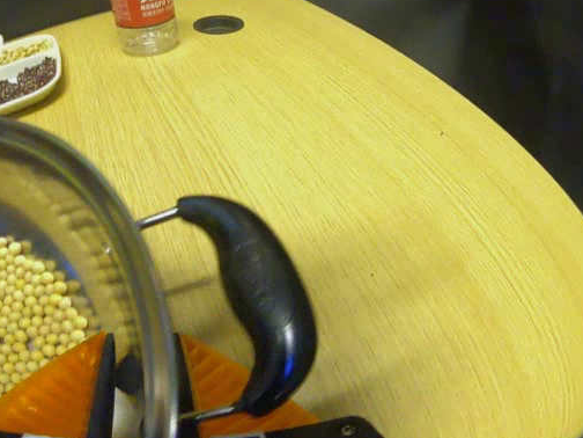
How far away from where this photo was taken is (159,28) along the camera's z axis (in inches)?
10.95

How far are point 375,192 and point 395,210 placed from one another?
0.055ft

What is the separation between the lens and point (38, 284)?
0.144 metres

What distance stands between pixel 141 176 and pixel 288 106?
0.123 meters

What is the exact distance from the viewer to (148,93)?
0.257 meters

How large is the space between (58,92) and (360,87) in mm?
258

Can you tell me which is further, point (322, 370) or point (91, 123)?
point (91, 123)

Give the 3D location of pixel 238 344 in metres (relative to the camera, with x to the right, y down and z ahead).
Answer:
(-0.019, 0.062, 0.153)

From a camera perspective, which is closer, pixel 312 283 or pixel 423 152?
pixel 312 283

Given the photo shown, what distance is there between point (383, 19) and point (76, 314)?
0.613 metres

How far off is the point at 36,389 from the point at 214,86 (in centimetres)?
26.0

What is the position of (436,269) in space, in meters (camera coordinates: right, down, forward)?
(0.081, 0.031, 0.190)

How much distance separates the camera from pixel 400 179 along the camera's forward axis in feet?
0.743

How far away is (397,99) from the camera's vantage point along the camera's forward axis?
0.280m

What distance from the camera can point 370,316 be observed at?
0.170 m

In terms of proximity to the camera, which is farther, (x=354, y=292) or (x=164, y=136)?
(x=164, y=136)

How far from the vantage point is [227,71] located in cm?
28.5

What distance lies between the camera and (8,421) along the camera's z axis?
60 millimetres

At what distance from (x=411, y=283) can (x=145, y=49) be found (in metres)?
0.304

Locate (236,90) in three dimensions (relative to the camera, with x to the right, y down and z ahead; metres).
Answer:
(-0.037, -0.110, 0.267)

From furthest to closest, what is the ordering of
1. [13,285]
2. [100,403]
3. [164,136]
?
[164,136] > [13,285] > [100,403]

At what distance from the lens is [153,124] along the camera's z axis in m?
0.234

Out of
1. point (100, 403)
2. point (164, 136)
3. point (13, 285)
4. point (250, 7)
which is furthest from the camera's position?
point (250, 7)
